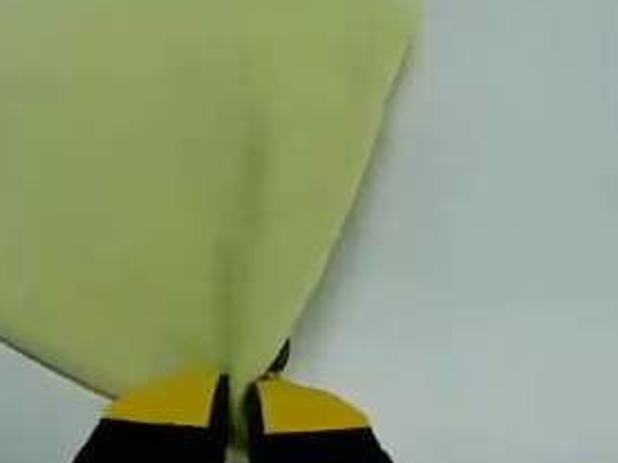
How far off is the spot at pixel 283,12 from whoever took this picture? (in cm)
21.7
Which of the spot at pixel 57,452 or the spot at pixel 386,189 is the shorter distance from the camera?
spot at pixel 57,452
Give the depth of the spot at pixel 164,233 relative to the camera. (in cm)
15.1
What's the depth to the spot at pixel 549,238? (in cm)
14.6
Range to the spot at pixel 491,233? (in cm)
15.0
